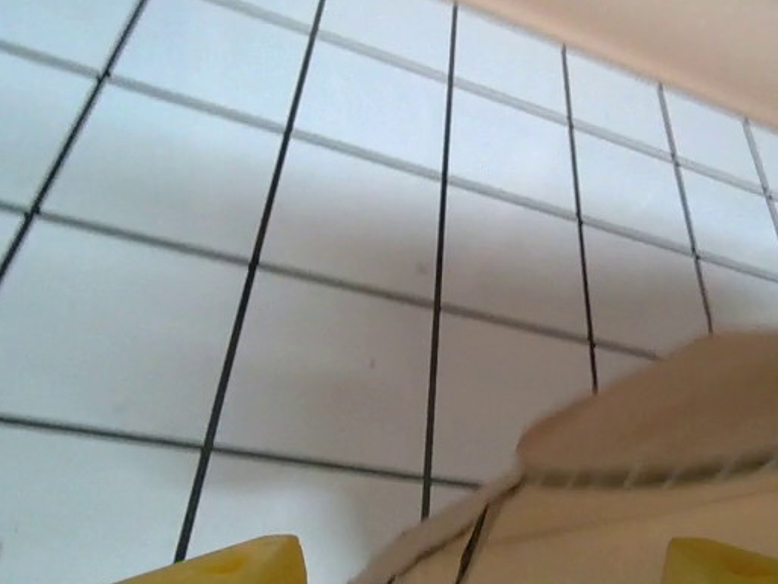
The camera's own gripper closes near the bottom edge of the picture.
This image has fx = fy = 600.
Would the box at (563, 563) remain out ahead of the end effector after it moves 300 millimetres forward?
No.
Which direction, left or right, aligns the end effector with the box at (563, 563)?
Right.
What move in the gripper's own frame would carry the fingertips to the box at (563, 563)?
Right: 41 millimetres / down: 153 millimetres / forward: 147 millimetres.
